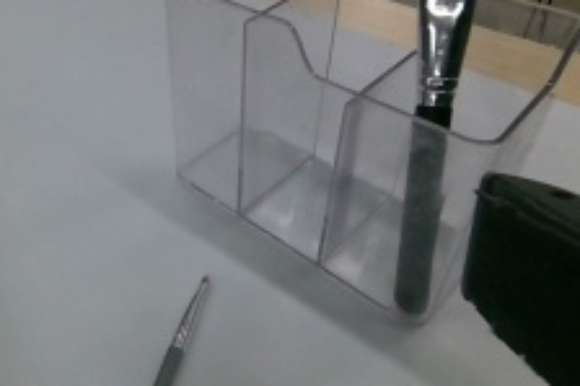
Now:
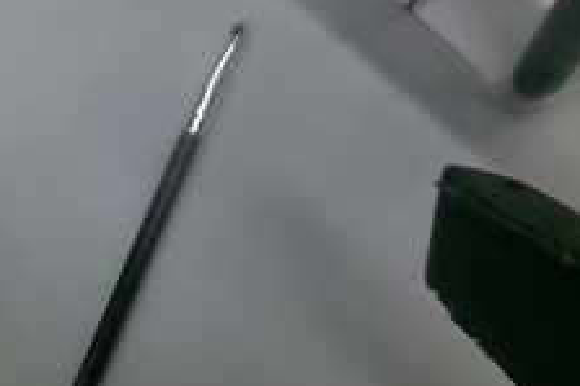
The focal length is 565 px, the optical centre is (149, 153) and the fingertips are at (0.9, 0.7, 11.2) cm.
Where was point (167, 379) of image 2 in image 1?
out of view
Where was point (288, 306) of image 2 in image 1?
out of view
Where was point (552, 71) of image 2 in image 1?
[416, 293]
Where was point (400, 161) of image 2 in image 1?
[333, 364]
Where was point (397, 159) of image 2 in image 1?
[331, 362]
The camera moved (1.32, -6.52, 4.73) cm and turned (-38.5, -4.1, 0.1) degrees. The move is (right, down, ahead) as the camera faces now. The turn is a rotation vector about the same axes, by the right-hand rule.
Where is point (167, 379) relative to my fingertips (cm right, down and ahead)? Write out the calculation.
In image 1: out of view, so can't triangulate
Depth ≈ 14.3 cm
Right of the camera = (x - centre x) * depth / focal length = (167 - 149) * 14.3 / 565 = 0.5 cm
Down from the camera = (y - centre y) * depth / focal length = (379 - 153) * 14.3 / 565 = 5.7 cm
From the fingertips = (right, down, depth) - fingertips = (0.5, 5.7, 14.3) - (0.9, 0.7, 11.2) = (-0.4, 5.0, 3.1) cm
Between the fingers? no
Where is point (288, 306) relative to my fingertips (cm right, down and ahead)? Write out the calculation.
In image 1: out of view, so can't triangulate
Depth ≈ 14.3 cm
Right of the camera = (x - centre x) * depth / focal length = (288 - 149) * 14.3 / 565 = 3.5 cm
Down from the camera = (y - centre y) * depth / focal length = (306 - 153) * 14.3 / 565 = 3.9 cm
From the fingertips = (right, down, depth) - fingertips = (3.5, 3.9, 14.3) - (0.9, 0.7, 11.2) = (2.6, 3.2, 3.1) cm
Between the fingers? no
